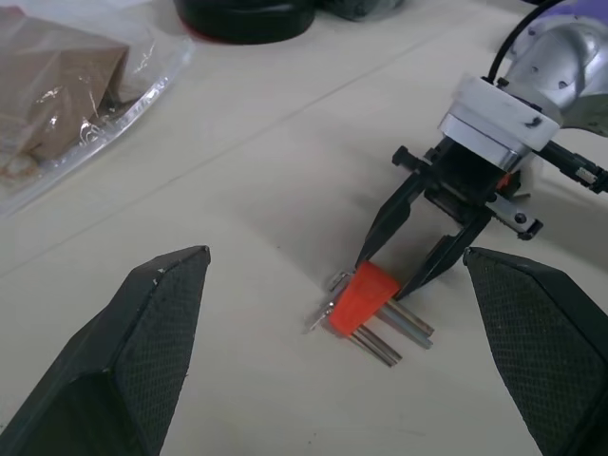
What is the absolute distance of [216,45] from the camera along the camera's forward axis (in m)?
0.457

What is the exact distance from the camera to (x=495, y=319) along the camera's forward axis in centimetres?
8.7

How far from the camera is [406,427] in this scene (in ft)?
0.579

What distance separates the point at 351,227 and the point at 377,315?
0.069 metres

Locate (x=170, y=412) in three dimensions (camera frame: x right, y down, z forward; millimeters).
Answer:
(-27, 37, 75)

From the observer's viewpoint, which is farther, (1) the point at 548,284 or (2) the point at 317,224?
(2) the point at 317,224

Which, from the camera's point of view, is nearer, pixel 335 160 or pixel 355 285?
pixel 355 285

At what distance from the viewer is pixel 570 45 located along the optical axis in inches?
8.13

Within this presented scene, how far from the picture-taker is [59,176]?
0.951 feet

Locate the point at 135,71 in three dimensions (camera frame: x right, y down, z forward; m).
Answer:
(-0.148, -0.140, 0.328)

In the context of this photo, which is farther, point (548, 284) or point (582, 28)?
point (582, 28)

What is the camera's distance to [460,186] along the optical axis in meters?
0.220

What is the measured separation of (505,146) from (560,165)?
0.052 meters

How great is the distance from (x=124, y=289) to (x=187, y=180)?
9.26 inches

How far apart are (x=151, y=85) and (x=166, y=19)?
22.1cm

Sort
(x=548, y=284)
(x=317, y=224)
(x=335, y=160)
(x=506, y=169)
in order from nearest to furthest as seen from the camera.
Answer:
1. (x=548, y=284)
2. (x=506, y=169)
3. (x=317, y=224)
4. (x=335, y=160)

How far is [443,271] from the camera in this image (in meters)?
0.222

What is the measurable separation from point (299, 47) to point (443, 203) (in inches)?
12.77

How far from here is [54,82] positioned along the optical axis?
0.983ft

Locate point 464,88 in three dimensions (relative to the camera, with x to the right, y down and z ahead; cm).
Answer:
(8.5, -7.5, 19.7)

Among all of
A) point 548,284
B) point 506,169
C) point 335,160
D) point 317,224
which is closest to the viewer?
point 548,284

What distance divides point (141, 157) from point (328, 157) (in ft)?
0.510

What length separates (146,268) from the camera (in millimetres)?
77
